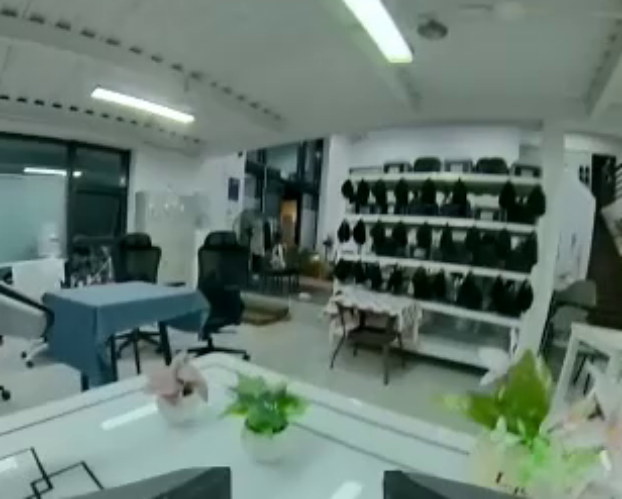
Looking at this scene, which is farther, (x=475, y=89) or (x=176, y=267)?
(x=176, y=267)

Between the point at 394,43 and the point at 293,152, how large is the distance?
4.75 meters

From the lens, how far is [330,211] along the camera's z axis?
23.291 feet

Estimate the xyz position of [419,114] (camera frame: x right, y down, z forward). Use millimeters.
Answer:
(1250, -1630, 3504)

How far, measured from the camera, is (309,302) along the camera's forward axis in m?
4.59

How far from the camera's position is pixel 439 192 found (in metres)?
3.06

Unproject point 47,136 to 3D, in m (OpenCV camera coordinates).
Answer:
(-3.693, -1.812, 3.594)

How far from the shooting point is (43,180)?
3677mm

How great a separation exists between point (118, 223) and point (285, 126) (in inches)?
121.75

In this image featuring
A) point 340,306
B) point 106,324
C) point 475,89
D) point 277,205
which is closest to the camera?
point 106,324

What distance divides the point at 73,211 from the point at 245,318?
3.14 metres

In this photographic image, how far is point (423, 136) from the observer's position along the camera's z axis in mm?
6714

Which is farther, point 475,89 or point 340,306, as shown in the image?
point 475,89

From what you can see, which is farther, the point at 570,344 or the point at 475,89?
the point at 475,89

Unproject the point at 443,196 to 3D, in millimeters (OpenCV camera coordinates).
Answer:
(1348, -574, 3062)

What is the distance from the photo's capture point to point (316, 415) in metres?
0.42

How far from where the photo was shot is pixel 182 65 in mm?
3013

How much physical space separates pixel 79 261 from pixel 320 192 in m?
5.08

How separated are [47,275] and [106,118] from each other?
277.1cm

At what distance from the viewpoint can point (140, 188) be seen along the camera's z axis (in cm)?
453.9

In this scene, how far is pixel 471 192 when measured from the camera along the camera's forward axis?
2938mm

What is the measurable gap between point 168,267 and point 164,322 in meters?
3.29

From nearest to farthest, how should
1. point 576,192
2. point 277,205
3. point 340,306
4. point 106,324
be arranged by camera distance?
point 106,324, point 340,306, point 576,192, point 277,205
